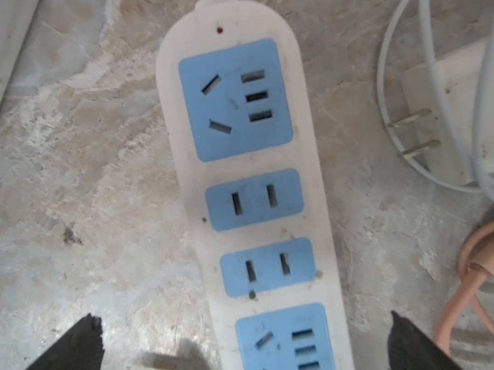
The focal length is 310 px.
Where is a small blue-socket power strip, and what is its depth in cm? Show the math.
Location: (246, 166)
Opposite edges: (188, 221), (325, 198)
Apparent span = √((325 − 188)² + (221 − 198)²) = 139 px
Actual span ≈ 5.1 cm
Distance from the camera = focal length × actual span / apparent span = 310 × 5.1 / 139 = 11.4 cm
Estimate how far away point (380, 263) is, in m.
0.147
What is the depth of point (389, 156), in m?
0.141
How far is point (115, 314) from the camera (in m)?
0.147
